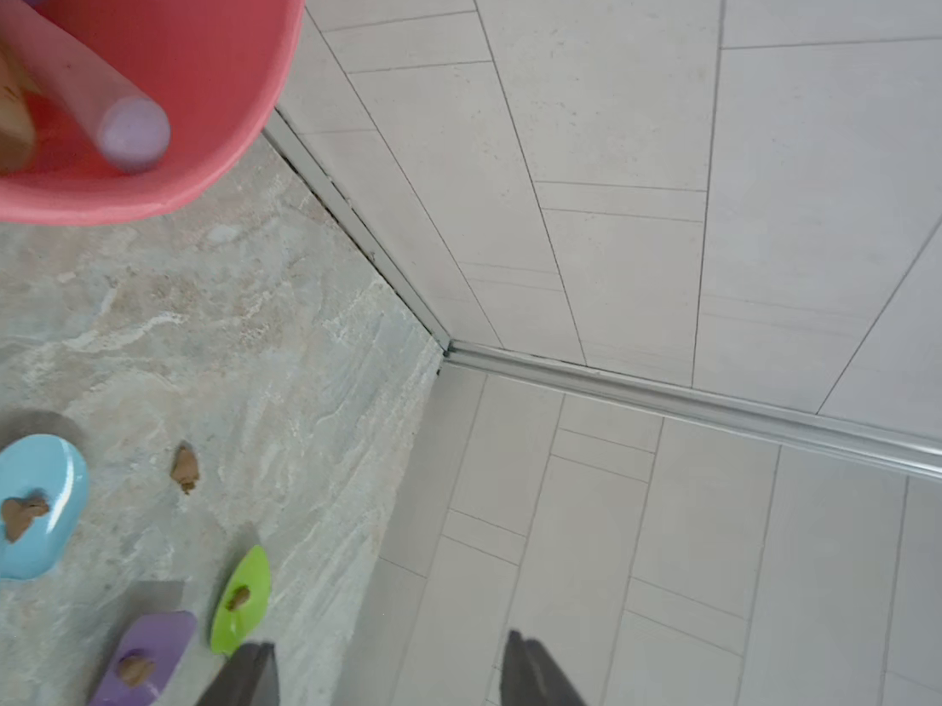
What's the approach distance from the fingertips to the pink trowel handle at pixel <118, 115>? 0.132 m
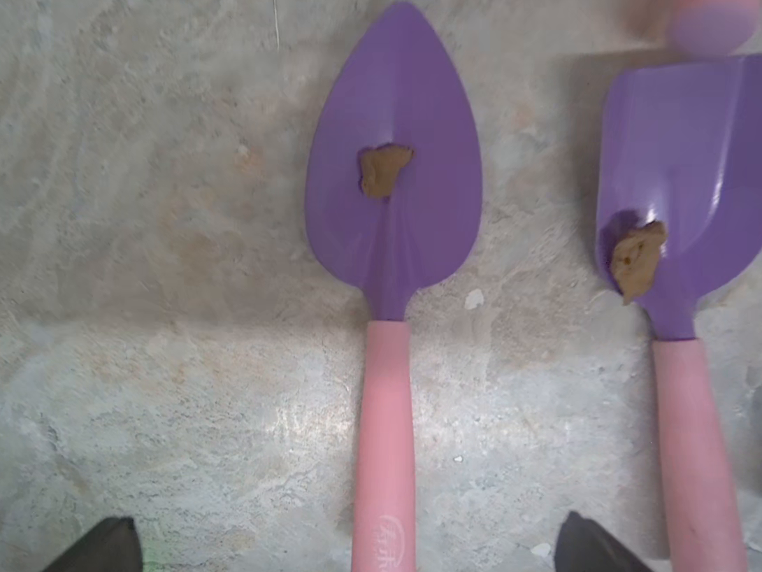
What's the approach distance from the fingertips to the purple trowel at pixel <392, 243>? 0.111 m
